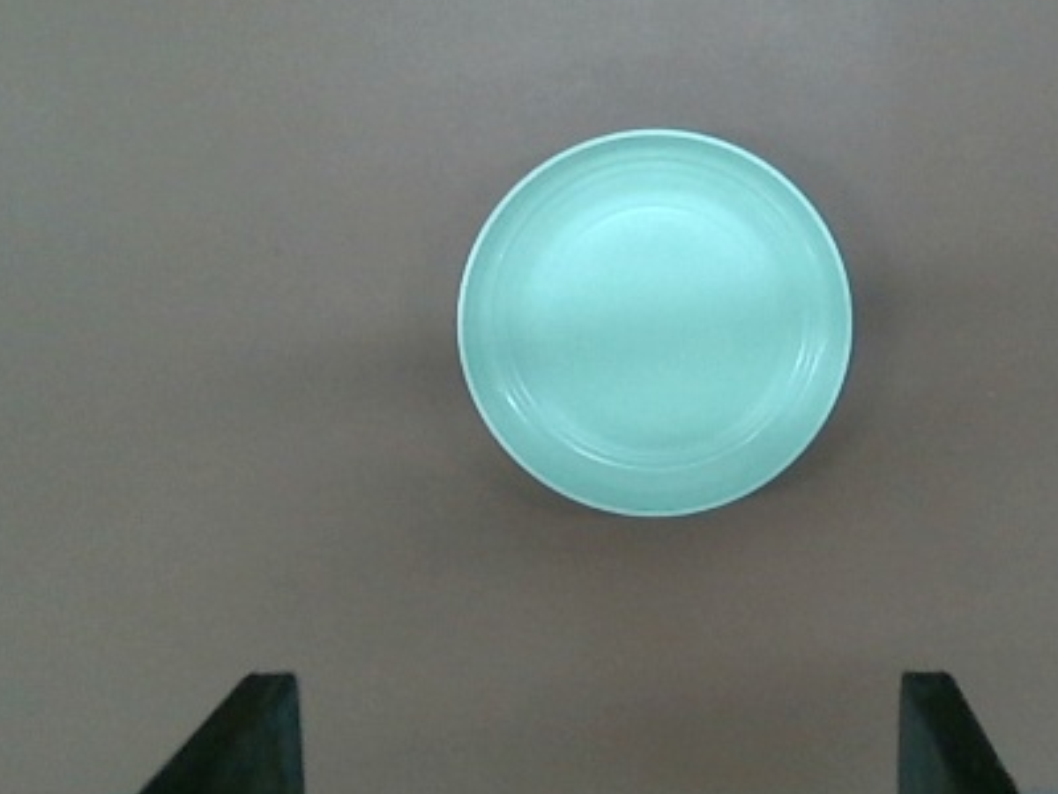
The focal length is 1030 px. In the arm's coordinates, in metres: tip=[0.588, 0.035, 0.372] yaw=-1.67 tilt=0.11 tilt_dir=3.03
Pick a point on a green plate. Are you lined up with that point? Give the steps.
Green plate: at (654, 303)
Where the gripper would land: (647, 286)
Error right in the image ≈ 0.004 m
Error up in the image ≈ -0.009 m
Image right, in the arm's axes = (cos(yaw), sin(yaw)) = (cos(-1.67), sin(-1.67)) = (-0.099, -0.995)
Image up, in the arm's axes = (-sin(yaw), cos(yaw)) = (0.995, -0.099)
Move = error right · image right + error up · image up = 0.004 · (-0.099, -0.995) + (-0.009) · (0.995, -0.099) = (-0.009, -0.003) m
New position = tip + move = (0.588, 0.035) + (-0.009, -0.003) = (0.579, 0.032) m
Distance to move = √((-0.009)² + (-0.003)²) = 0.009 m
Lined up (within 0.02 m)? 0.009 < 0.02, so yes
